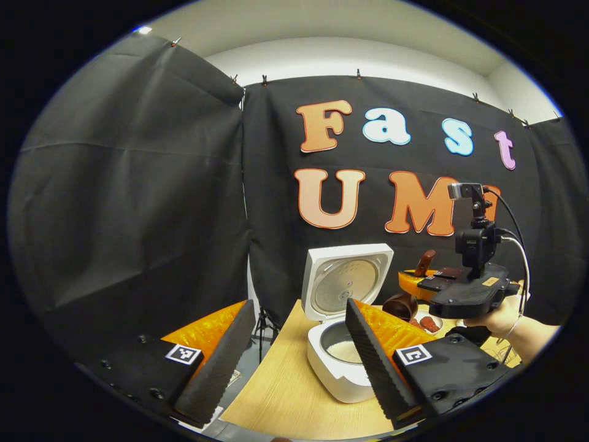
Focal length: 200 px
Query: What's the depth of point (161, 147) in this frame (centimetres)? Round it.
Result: 51 centimetres
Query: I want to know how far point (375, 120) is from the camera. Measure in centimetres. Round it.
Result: 78 centimetres
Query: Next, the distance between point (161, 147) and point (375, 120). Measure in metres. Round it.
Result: 0.93 metres
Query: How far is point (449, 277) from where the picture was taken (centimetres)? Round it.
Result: 19 centimetres
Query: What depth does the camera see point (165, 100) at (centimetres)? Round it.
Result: 46 centimetres
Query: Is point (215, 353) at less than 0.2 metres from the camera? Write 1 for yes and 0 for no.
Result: 1
